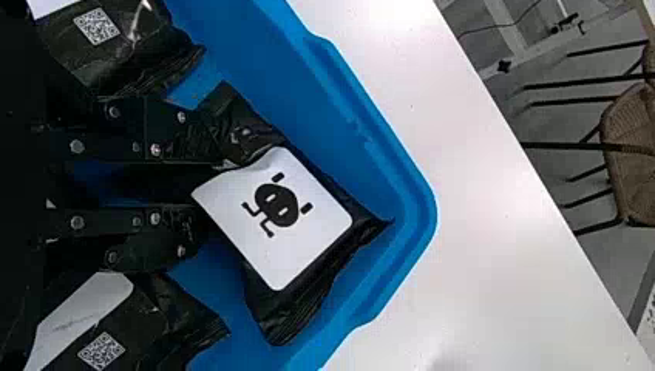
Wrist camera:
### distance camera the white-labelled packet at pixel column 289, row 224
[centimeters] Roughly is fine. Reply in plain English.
The camera is separated from the white-labelled packet at pixel column 289, row 224 by 16 cm.

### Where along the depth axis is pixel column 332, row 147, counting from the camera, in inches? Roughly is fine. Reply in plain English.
The depth of pixel column 332, row 147 is 8 in.

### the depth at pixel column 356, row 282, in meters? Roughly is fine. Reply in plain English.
Relative to the camera, pixel column 356, row 282 sits at a depth of 0.17 m.

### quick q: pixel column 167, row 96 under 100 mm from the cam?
No.

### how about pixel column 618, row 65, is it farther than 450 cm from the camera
No.

